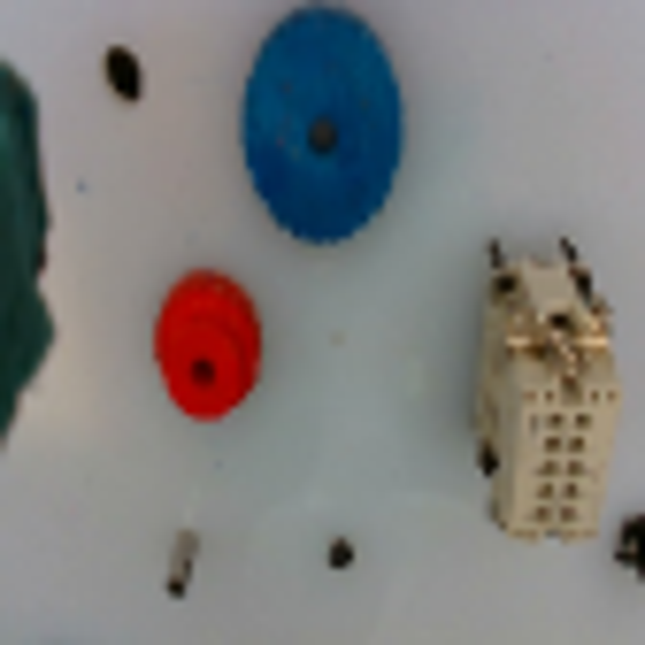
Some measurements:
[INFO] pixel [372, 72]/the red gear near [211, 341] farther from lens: red gear near [211, 341]
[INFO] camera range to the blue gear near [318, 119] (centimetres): 23.9
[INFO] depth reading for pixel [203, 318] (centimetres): 27.5
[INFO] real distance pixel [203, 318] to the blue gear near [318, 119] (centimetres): 10.8
